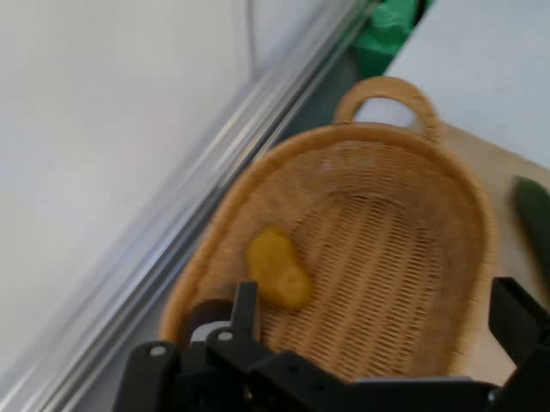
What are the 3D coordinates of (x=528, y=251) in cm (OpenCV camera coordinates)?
(24.8, 4.5, 51.5)

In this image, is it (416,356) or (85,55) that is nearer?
(416,356)

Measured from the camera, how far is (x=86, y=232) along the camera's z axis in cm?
64.1

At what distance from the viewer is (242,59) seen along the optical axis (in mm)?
726

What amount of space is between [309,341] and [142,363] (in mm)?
405

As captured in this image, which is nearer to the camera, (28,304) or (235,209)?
(235,209)

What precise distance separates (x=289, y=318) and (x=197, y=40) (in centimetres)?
35.5

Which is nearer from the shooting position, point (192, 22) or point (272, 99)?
point (192, 22)

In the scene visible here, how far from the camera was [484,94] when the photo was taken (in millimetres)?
637

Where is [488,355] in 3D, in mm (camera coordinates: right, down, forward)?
(191, 136, 472)

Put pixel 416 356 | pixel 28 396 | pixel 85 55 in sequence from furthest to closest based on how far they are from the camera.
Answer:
pixel 28 396 → pixel 85 55 → pixel 416 356

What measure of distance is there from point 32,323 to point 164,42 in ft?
1.228

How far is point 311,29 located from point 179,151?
0.953ft

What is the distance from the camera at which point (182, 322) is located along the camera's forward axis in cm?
49.6

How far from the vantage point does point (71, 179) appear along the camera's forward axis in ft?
1.946

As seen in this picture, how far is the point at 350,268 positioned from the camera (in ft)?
1.750

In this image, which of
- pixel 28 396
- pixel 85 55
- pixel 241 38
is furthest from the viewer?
pixel 241 38

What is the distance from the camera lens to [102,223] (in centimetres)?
65.5

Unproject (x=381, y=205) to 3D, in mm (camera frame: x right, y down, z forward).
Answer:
(114, 0, 561)

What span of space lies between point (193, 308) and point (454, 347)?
23.8 centimetres

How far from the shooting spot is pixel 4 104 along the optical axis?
0.482m

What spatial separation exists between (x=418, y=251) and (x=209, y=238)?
20.9 centimetres

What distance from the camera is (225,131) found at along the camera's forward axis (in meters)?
0.745
